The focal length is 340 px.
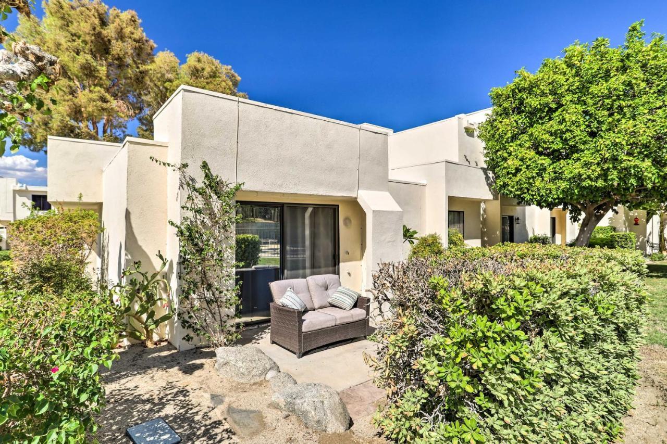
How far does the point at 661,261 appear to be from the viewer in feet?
62.4

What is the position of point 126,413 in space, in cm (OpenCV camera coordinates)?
(-256, 236, 419)

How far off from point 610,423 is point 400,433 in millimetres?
2471

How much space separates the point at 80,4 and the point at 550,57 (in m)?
21.2

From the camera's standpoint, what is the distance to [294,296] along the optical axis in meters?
6.58

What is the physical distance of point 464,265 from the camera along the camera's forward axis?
13.6 ft

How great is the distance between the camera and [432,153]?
1551cm

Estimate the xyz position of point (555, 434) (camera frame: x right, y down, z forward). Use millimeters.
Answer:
(1994, 1907, 3039)

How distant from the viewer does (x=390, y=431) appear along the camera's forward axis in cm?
351

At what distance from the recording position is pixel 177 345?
21.2 feet

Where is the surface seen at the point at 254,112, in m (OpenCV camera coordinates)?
(-1.66, -2.30, 7.12)

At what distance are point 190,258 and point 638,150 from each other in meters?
13.6

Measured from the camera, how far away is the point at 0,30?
109 inches

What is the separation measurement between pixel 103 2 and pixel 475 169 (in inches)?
772

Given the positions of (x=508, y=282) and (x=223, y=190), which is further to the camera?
(x=223, y=190)

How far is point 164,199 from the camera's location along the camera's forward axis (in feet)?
23.1

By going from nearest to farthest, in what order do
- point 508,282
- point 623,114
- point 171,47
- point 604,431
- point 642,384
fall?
point 508,282, point 604,431, point 642,384, point 623,114, point 171,47

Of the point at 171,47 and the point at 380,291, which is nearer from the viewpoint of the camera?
the point at 380,291

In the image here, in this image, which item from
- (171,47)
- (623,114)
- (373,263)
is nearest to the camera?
(373,263)

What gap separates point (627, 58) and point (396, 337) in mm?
14188

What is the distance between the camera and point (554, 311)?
3092 mm

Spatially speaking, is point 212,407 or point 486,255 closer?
point 212,407

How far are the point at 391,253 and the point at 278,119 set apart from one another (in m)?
4.40
